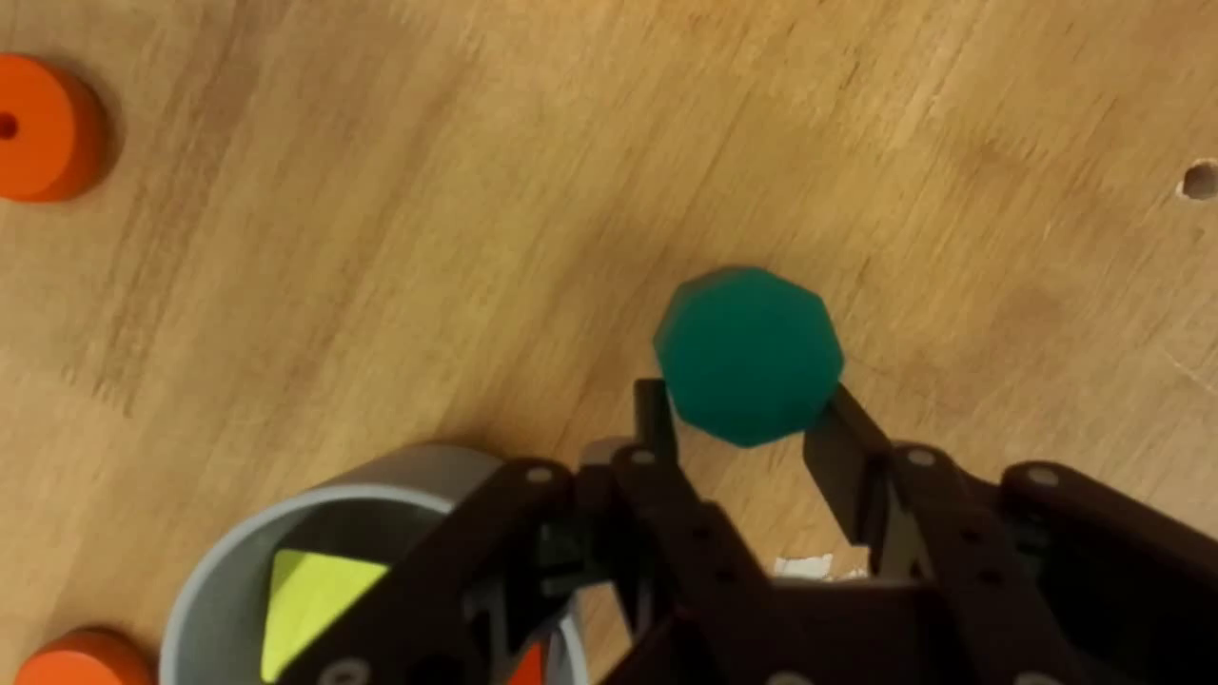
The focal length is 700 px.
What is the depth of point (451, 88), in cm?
18.1
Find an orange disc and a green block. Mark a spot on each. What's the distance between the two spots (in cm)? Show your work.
Orange disc: at (52, 125), depth: about 17.6 cm
Green block: at (746, 341), depth: about 14.8 cm
Gap across the image: about 17.8 cm
Depth gap = 17.6 - 14.8 = 2.8 cm
Total distance = sqrt(gap across the image^2 + depth gap^2) = sqrt(17.8^2 + 2.8^2) = 18.0 cm
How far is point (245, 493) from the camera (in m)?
0.20
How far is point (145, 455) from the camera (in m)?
0.20
